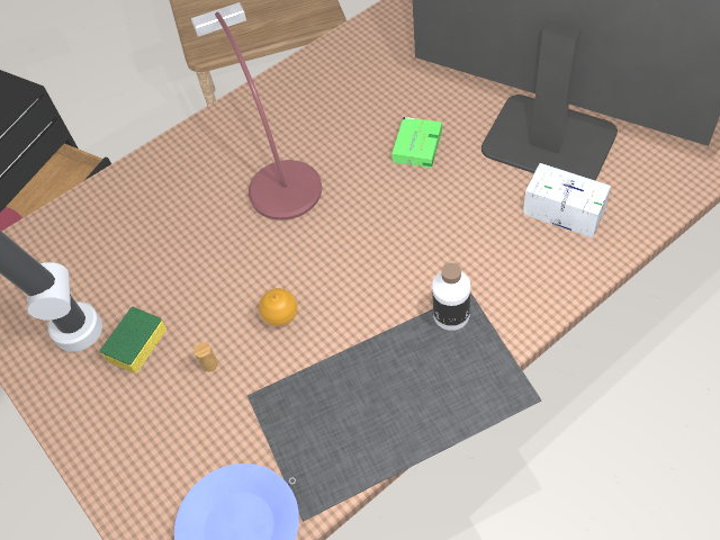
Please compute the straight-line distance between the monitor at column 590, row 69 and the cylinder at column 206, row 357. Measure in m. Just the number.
0.78

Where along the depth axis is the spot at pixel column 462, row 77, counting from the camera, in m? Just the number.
1.69

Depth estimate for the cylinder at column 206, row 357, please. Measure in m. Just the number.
1.34

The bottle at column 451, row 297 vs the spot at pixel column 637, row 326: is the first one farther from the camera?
nope

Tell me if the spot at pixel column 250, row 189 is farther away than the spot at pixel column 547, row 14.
yep

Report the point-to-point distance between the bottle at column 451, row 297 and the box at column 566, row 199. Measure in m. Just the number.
0.29

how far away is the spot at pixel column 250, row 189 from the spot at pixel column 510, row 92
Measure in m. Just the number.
0.54

